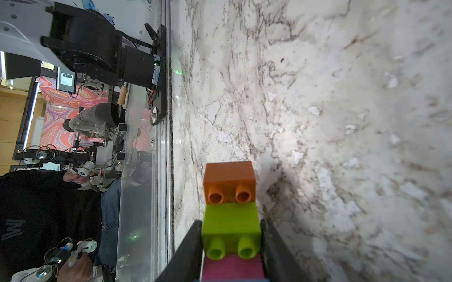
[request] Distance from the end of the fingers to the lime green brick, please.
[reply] 1.7 cm
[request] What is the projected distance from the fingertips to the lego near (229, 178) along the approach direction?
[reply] 1.0 cm
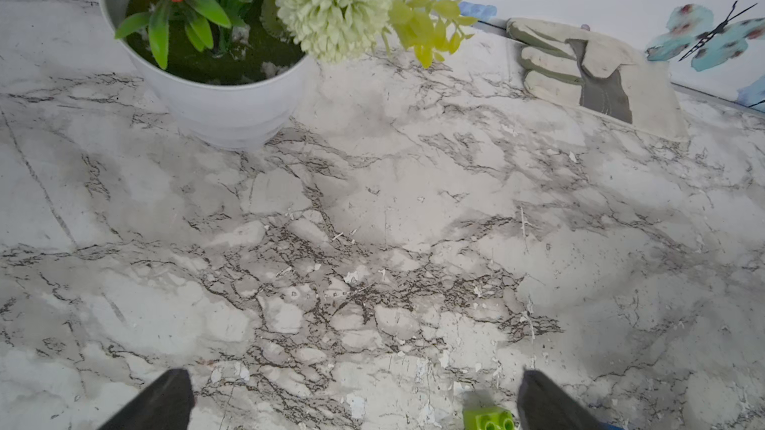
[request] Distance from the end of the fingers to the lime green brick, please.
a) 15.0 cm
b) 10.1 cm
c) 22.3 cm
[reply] c
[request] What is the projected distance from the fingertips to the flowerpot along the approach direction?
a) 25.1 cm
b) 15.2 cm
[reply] b
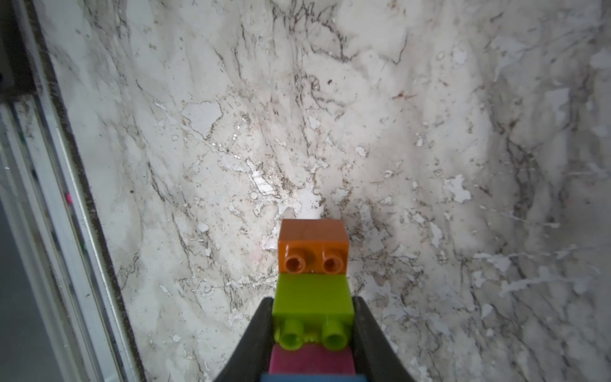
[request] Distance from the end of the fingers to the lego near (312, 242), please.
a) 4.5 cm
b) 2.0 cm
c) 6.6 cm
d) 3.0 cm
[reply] d
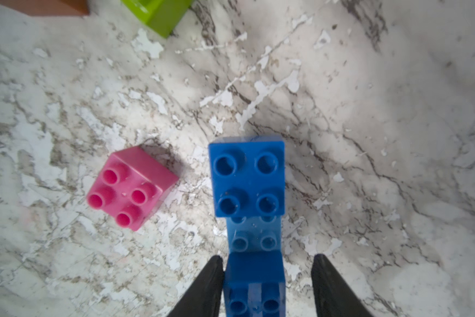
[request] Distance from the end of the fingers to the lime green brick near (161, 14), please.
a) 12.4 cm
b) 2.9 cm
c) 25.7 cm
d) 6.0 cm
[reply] a
